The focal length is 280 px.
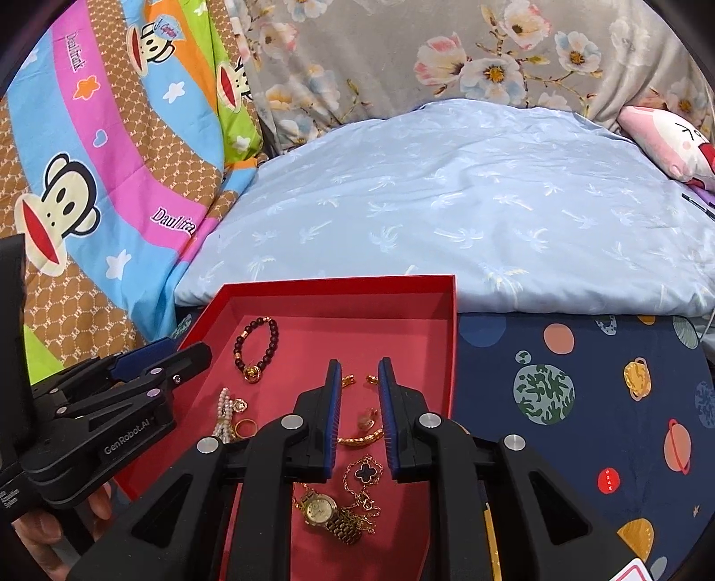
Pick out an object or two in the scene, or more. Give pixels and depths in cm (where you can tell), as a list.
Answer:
- clover chain [363,473]
- gold bangle [362,440]
- gold watch [331,519]: 12.6 cm
- navy planet-print sheet [581,402]: 14.2 cm
- red tray [448,352]
- dark bead bracelet [257,352]

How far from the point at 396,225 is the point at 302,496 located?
0.278 metres

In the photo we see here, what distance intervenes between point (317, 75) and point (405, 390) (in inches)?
39.73

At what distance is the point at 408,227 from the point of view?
295mm

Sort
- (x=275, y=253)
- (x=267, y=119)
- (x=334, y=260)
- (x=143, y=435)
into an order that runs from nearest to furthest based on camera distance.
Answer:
(x=143, y=435)
(x=334, y=260)
(x=275, y=253)
(x=267, y=119)

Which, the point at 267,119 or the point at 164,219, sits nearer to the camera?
the point at 164,219

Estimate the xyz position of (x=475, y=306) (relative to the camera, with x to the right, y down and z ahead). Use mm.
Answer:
(97, 4, 218)

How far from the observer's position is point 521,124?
0.552m

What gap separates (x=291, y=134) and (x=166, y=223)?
681 mm

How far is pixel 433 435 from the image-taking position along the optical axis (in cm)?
7.0

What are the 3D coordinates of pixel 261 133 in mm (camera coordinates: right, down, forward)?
(-309, -532, 726)

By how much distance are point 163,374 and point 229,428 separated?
0.361 ft

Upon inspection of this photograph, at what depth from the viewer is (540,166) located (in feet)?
1.205

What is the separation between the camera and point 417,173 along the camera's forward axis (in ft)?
1.345

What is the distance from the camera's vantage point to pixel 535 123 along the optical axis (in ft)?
1.772

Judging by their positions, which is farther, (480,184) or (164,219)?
(164,219)

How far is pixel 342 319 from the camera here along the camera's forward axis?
0.854 feet

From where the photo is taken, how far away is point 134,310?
296 millimetres
